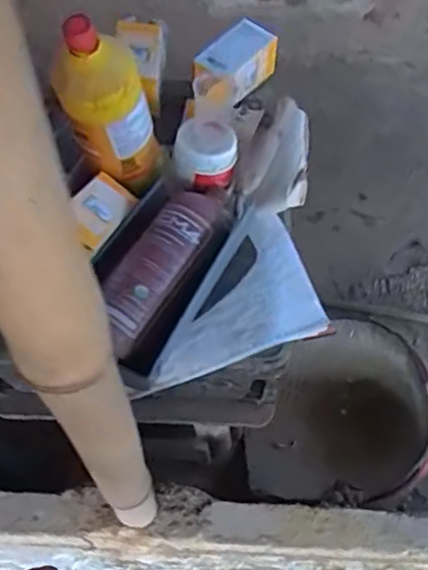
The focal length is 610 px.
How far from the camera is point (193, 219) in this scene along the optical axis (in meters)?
0.679

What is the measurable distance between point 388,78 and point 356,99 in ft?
0.714

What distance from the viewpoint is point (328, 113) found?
1746 millimetres

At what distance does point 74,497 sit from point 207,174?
63.1 centimetres

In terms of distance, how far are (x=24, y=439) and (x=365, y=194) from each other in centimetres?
106.4

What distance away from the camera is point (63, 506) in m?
1.036

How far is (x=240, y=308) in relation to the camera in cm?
71.7

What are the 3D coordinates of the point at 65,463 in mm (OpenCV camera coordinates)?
(-303, 371, 1213)

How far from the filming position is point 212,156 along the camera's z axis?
28.86 inches

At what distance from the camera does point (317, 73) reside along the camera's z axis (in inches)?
71.50

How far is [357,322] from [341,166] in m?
0.512

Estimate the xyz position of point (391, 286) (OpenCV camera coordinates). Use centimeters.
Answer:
(44.8, 1.3, 152.6)

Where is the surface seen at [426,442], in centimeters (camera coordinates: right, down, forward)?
(42.1, 31.6, 114.7)

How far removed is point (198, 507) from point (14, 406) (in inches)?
14.43

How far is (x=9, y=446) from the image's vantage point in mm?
1202

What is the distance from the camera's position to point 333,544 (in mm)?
1001

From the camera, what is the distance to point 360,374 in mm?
1347
